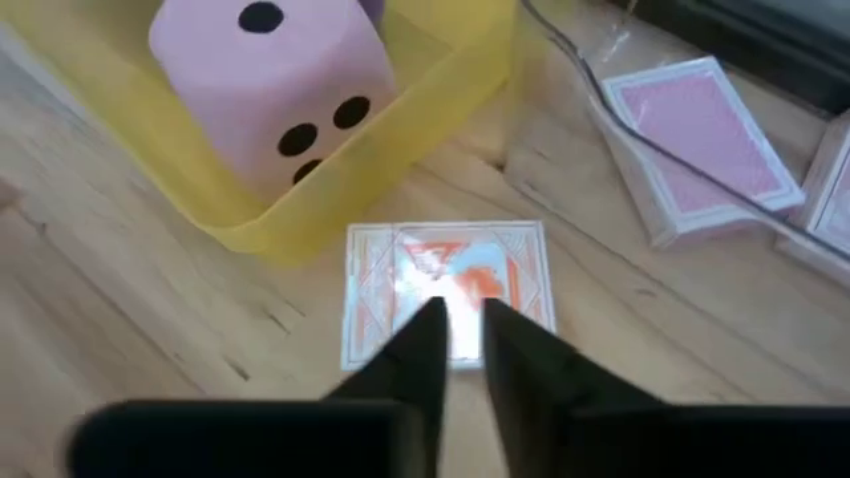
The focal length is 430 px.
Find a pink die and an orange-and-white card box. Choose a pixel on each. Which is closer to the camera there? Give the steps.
Pink die: at (279, 71), depth ≈ 15.4 cm
Orange-and-white card box: at (458, 260), depth ≈ 19.4 cm
Compare the depths: 15.4 < 19.4
Closer to the camera: pink die
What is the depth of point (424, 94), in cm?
18.1
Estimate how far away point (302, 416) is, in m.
0.035
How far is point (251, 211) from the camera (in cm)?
22.3
